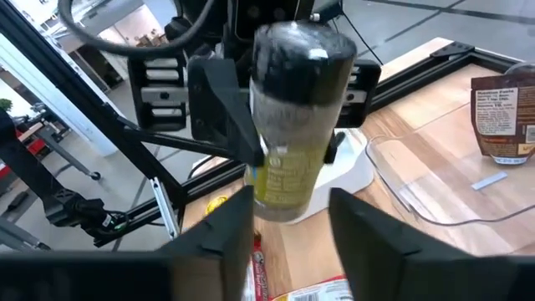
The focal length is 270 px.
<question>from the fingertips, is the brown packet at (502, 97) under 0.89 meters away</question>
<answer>Yes</answer>
